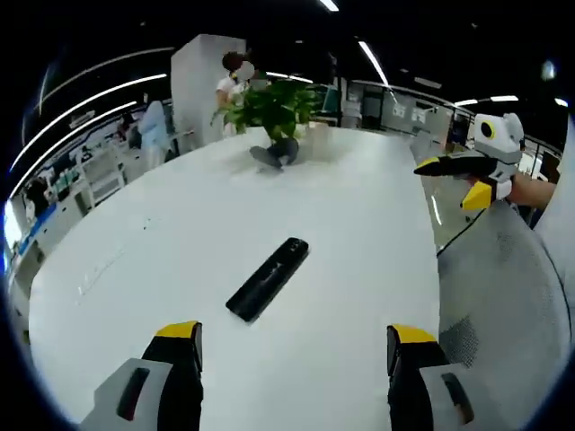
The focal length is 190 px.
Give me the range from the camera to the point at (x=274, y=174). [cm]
54.8 centimeters
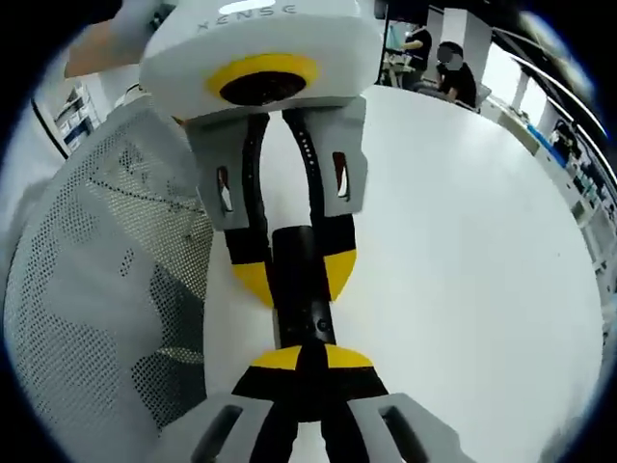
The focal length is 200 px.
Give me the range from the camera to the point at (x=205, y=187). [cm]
9.4 centimeters
